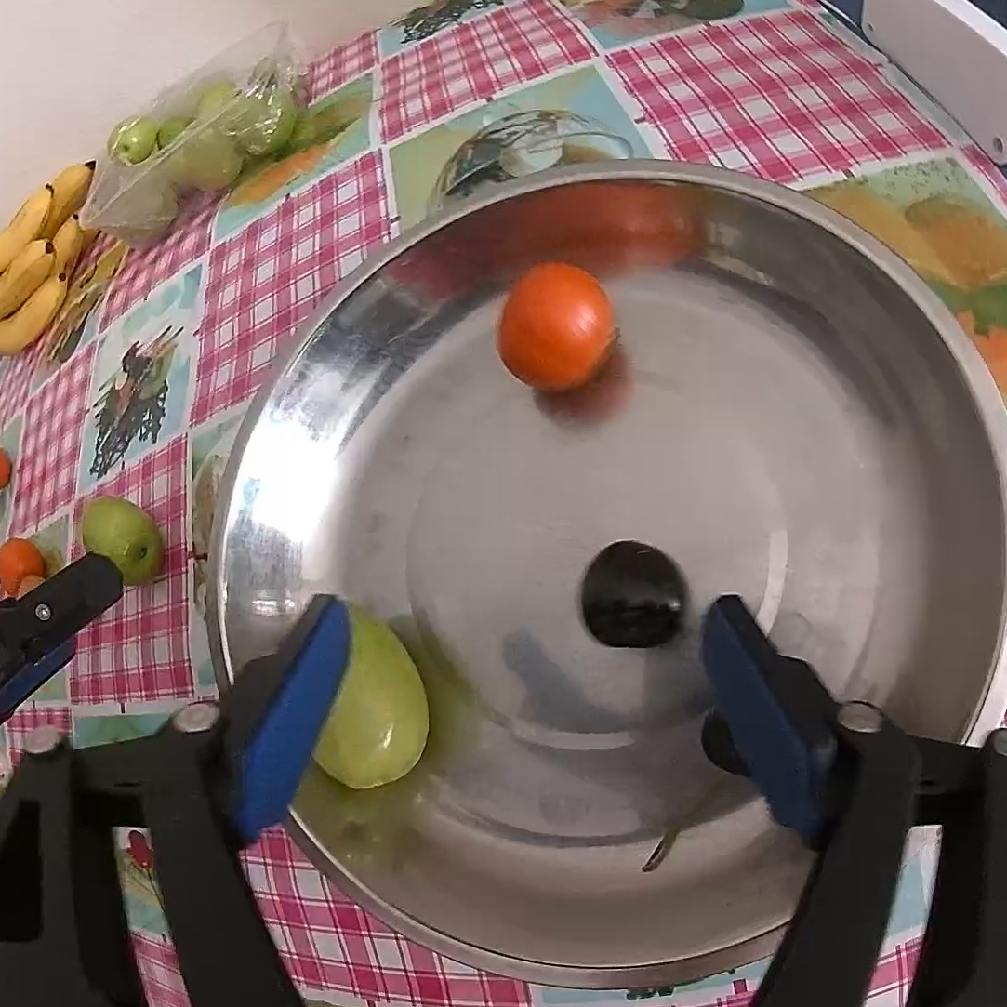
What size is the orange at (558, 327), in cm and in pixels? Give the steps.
Physical size ~ 3.9 cm
Edges: (537, 391), (579, 267)
Size in pixels = sqrt((579 - 537)**2 + (391 - 267)**2) = 131 px
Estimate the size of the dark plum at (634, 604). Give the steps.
Physical size ~ 2.7 cm
Edges: (634, 541), (634, 649)
Size in pixels = 649 - 541 = 108 px
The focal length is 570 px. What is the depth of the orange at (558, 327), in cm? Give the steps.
Depth = focal length * physical size / size in pixels = 570 * 3.9 / 131 = 17.0 cm
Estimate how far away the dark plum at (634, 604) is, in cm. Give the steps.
Depth = focal length * physical size / size in pixels = 570 * 2.7 / 108 = 14.2 cm
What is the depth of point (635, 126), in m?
0.213
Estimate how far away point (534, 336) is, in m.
0.158
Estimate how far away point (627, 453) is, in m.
0.168
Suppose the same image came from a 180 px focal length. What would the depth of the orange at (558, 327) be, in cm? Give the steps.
Depth = focal length * physical size / size in pixels = 180 * 3.9 / 131 = 5.4 cm
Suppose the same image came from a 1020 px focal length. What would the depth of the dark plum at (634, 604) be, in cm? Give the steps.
Depth = focal length * physical size / size in pixels = 1020 * 2.7 / 108 = 25.5 cm
